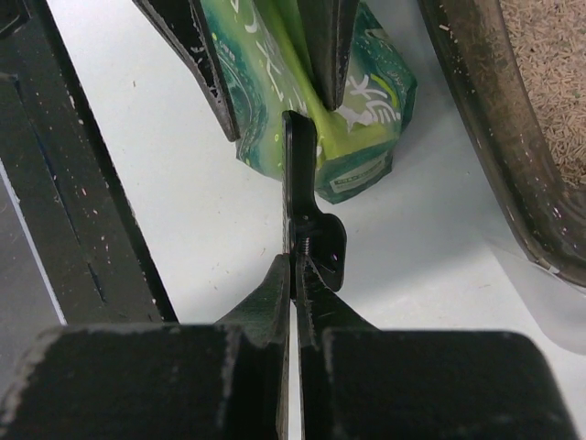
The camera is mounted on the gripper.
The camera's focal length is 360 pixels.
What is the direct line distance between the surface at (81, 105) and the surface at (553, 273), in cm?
46.7
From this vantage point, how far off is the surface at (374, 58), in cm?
20.0
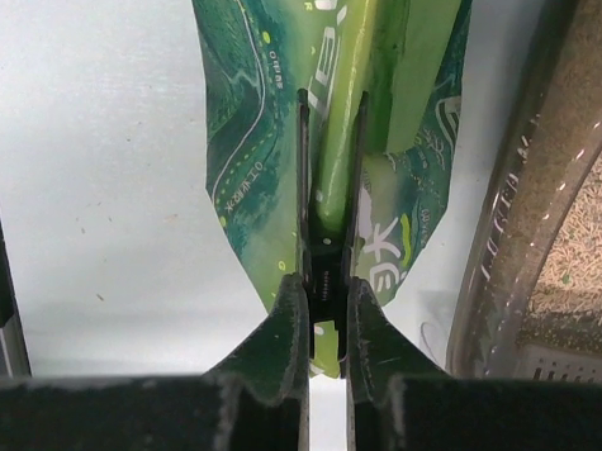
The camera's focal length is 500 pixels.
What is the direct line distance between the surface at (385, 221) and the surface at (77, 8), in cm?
23.4
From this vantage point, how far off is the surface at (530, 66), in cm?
25.7
